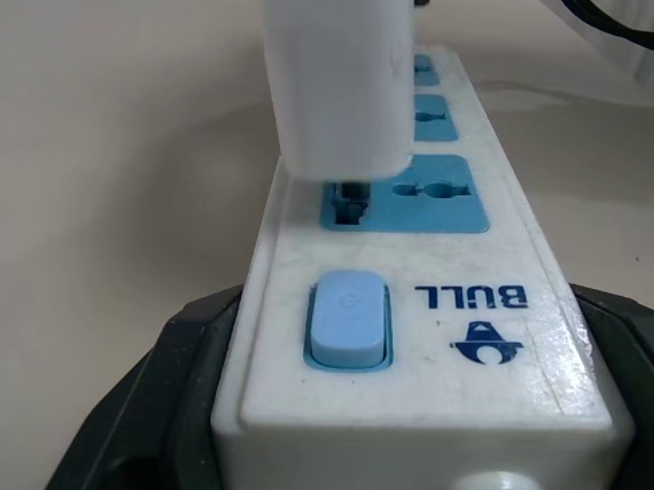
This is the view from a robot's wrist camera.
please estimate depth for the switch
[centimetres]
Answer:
7.9cm
